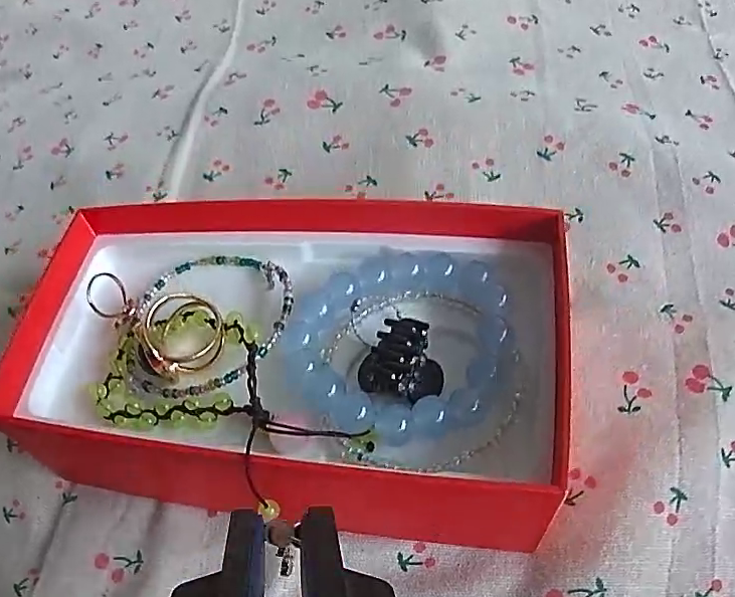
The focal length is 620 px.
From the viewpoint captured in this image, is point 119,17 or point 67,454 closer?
point 67,454

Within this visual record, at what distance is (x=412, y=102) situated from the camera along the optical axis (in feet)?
0.953

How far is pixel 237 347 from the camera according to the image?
7.58 inches

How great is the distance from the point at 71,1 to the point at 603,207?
0.414m

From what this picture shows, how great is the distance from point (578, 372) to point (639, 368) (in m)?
0.024

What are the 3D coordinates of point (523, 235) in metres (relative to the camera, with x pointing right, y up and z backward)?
(0.051, 0.021, -0.198)

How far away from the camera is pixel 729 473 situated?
0.177m

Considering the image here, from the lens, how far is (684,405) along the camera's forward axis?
19.5 cm

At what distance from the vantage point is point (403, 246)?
0.677 ft

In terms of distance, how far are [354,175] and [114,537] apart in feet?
0.612

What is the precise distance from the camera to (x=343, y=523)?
183 mm

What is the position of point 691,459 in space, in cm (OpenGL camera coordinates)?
(11.0, -5.0, -18.2)

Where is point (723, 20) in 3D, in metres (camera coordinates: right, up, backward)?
(0.230, 0.181, -0.317)

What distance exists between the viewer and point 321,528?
0.356 feet

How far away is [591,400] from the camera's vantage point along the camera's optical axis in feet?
0.675

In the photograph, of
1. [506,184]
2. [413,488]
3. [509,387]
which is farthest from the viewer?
[506,184]

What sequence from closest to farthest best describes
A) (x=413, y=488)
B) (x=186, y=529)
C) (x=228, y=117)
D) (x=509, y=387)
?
(x=413, y=488) → (x=509, y=387) → (x=186, y=529) → (x=228, y=117)

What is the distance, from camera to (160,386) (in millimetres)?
190

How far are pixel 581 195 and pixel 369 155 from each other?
98 mm

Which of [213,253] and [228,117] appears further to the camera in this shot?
[228,117]

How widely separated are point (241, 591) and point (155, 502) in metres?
0.137

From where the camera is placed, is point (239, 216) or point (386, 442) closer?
point (386, 442)

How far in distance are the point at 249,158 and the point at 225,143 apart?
0.063 feet
